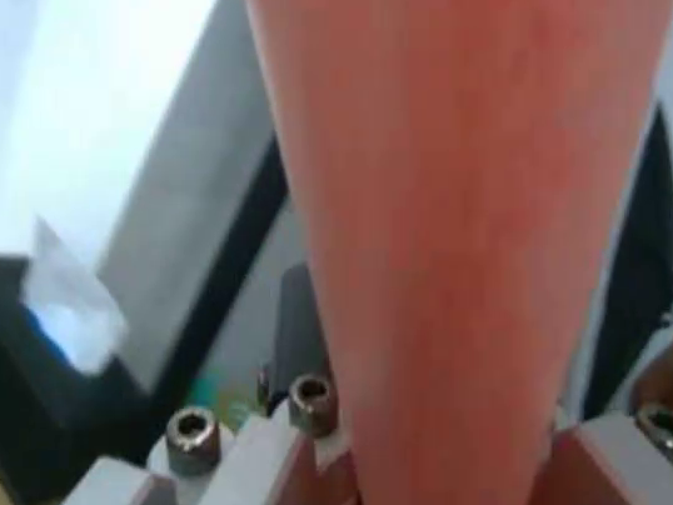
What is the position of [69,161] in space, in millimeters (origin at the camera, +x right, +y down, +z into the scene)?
(-320, -82, 726)

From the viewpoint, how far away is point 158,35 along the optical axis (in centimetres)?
68.3

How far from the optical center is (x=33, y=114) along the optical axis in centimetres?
74.6

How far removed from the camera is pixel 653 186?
1.270 metres

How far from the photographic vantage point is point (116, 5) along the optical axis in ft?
2.308

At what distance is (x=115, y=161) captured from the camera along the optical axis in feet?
2.306

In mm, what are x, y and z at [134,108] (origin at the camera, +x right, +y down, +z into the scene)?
(-231, -124, 694)

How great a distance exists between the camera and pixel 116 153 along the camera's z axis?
702 mm

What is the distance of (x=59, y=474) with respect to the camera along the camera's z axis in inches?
22.73

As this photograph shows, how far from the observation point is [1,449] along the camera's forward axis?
0.551 meters

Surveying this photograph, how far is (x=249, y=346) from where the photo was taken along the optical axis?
107.9cm
